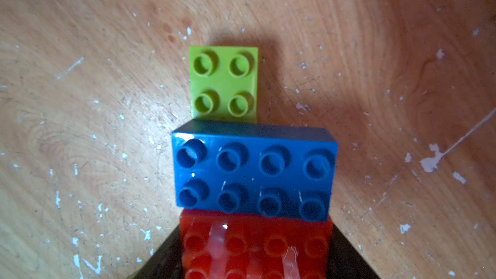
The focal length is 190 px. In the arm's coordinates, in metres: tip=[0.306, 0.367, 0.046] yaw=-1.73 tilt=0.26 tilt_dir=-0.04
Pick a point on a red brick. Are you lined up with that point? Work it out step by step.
Red brick: at (254, 252)
Going straight down, the gripper lands at: (257, 234)
Error right in the image ≈ -0.001 m
Error up in the image ≈ 0.004 m
Image right, in the arm's axes = (cos(yaw), sin(yaw)) = (cos(-1.73), sin(-1.73)) = (-0.159, -0.987)
Image up, in the arm's axes = (-sin(yaw), cos(yaw)) = (0.987, -0.159)
Move = error right × image right + error up × image up = -0.001 × (-0.159, -0.987) + 0.004 × (0.987, -0.159) = (0.004, 0.000) m
New position = tip + move = (0.306, 0.367) + (0.004, 0.000) = (0.310, 0.367) m
Distance to move = √(0.004² + 0.000²) = 0.004 m
Lined up (within 0.02 m)? 0.004 < 0.02, so yes
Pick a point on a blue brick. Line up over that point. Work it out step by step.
Blue brick: at (254, 170)
Going straight down, the gripper lands at: (257, 234)
Error right in the image ≈ 0.000 m
Error up in the image ≈ 0.037 m
Image right, in the arm's axes = (cos(yaw), sin(yaw)) = (cos(-1.73), sin(-1.73)) = (-0.159, -0.987)
Image up, in the arm's axes = (-sin(yaw), cos(yaw)) = (0.987, -0.159)
Move = error right × image right + error up × image up = 0.000 × (-0.159, -0.987) + 0.037 × (0.987, -0.159) = (0.037, -0.006) m
New position = tip + move = (0.306, 0.367) + (0.037, -0.006) = (0.343, 0.361) m
Distance to move = √(0.037² + (-0.006)²) = 0.037 m
Lined up before moving (within 0.02 m)? 0.037 ≥ 0.02, so no
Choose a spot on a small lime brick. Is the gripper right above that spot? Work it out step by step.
Small lime brick: at (223, 82)
Going straight down, the gripper lands at: (257, 234)
Error right in the image ≈ -0.016 m
Error up in the image ≈ 0.068 m
Image right, in the arm's axes = (cos(yaw), sin(yaw)) = (cos(-1.73), sin(-1.73)) = (-0.159, -0.987)
Image up, in the arm's axes = (-sin(yaw), cos(yaw)) = (0.987, -0.159)
Move = error right × image right + error up × image up = -0.016 × (-0.159, -0.987) + 0.068 × (0.987, -0.159) = (0.070, 0.005) m
New position = tip + move = (0.306, 0.367) + (0.070, 0.005) = (0.376, 0.372) m
Distance to move = √(0.070² + 0.005²) = 0.070 m
Lined up (within 0.02 m)? 0.070 ≥ 0.02, so no
